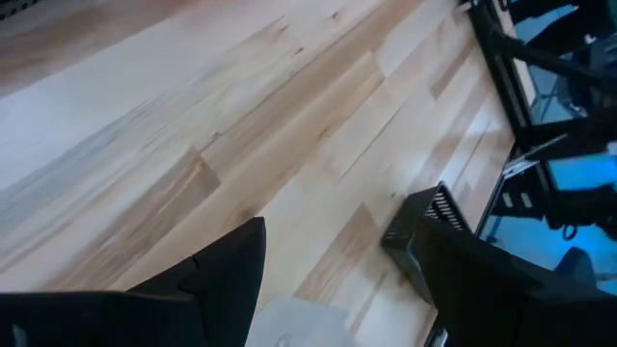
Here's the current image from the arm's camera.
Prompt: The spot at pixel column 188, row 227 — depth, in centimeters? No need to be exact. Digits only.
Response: 25

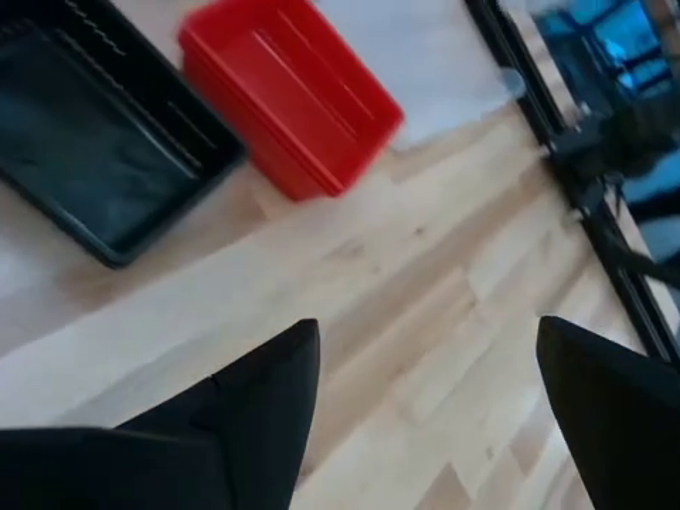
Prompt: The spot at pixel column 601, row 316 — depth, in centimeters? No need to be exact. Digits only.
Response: 64

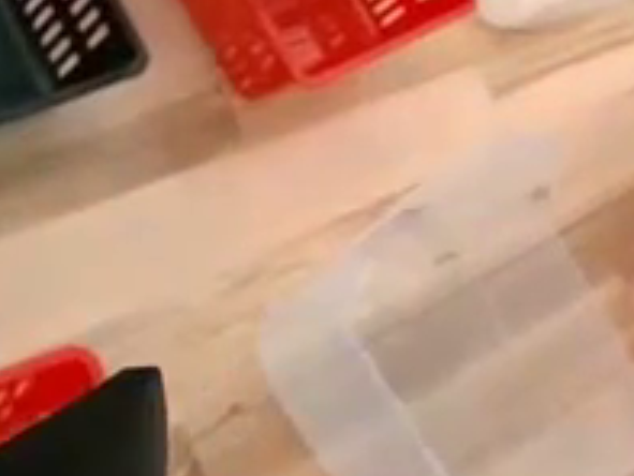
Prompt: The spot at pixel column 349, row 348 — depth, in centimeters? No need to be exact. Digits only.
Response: 46

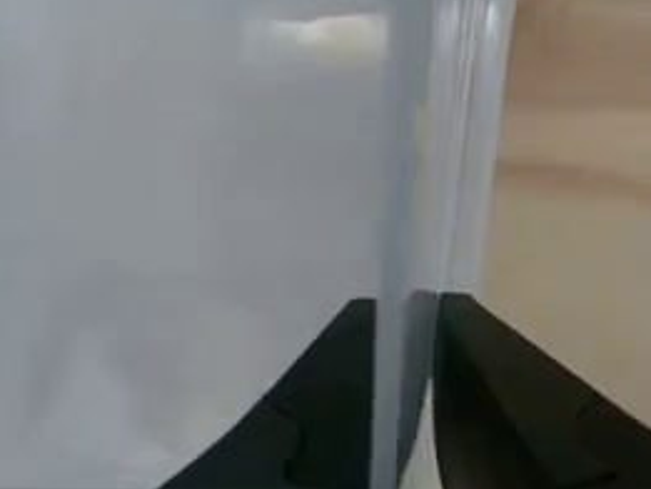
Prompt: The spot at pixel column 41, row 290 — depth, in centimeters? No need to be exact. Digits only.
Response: 26

